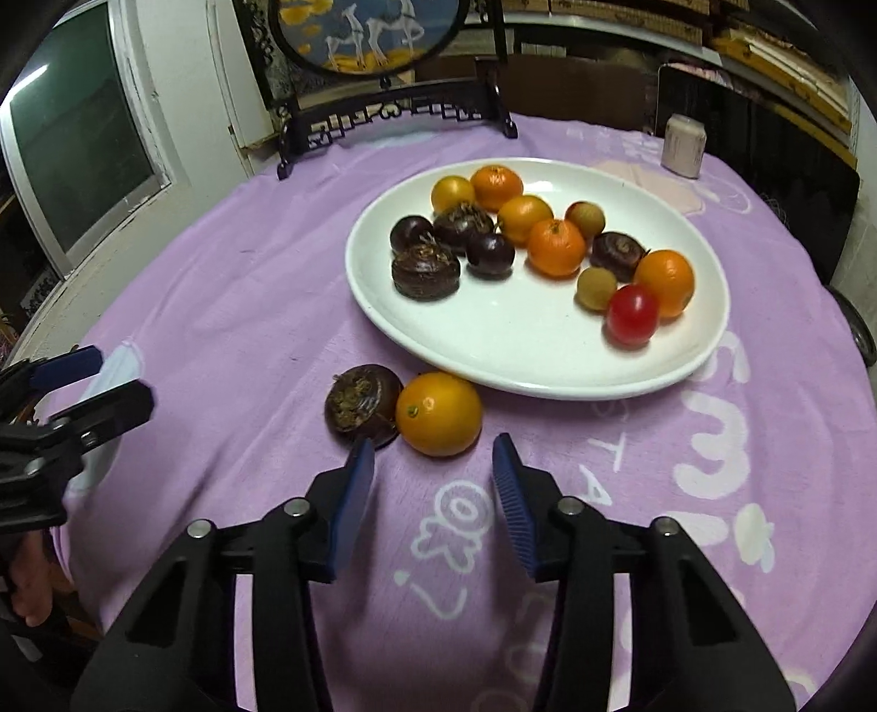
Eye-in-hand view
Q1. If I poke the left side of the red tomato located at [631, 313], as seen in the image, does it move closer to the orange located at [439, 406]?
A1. no

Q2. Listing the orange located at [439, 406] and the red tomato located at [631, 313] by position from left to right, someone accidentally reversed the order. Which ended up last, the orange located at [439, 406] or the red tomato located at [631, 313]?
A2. the orange

